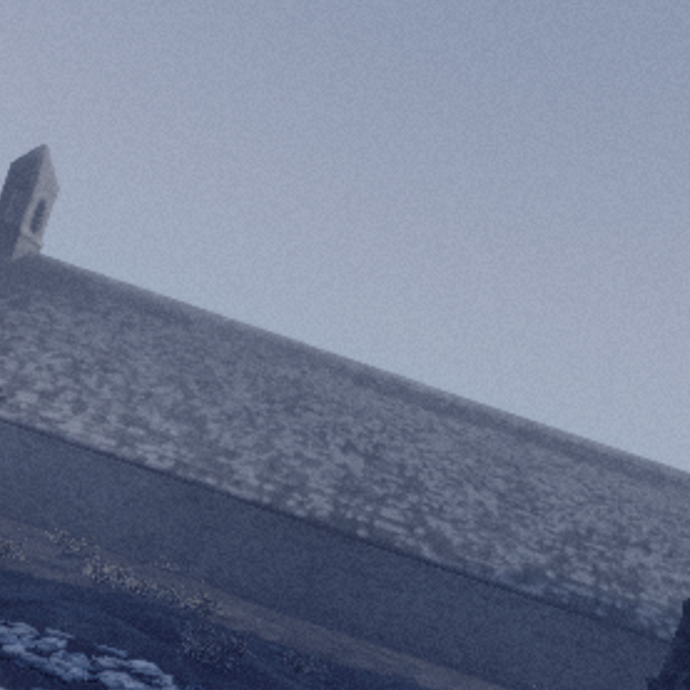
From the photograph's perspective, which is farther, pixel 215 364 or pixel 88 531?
pixel 215 364

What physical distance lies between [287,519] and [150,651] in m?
10.4

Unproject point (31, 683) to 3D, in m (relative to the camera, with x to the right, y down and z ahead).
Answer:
(-4.47, 4.85, 11.04)

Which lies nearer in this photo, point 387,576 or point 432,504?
point 387,576

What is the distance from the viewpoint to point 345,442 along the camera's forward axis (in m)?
28.0

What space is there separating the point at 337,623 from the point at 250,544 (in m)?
3.72

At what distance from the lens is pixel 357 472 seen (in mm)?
26764

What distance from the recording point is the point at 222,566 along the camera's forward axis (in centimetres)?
2456

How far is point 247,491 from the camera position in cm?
2502

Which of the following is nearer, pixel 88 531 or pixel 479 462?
pixel 88 531

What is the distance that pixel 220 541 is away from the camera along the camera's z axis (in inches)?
974

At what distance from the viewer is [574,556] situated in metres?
25.2

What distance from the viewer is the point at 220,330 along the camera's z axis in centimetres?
3236

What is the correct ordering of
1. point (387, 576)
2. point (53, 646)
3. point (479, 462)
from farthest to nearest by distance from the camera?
point (479, 462) > point (387, 576) > point (53, 646)

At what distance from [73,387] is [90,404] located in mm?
1047

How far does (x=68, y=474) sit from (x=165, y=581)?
5445 millimetres

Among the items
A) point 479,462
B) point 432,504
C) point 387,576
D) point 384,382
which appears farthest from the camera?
point 384,382

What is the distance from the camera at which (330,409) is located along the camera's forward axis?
1161 inches

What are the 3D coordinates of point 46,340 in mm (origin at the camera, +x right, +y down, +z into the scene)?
(-10372, 129, 29522)

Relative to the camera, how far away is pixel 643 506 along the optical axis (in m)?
28.2

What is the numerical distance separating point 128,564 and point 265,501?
4.44 metres

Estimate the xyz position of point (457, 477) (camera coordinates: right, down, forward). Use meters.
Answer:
(4.00, 4.78, 27.71)

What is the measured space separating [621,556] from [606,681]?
175 inches
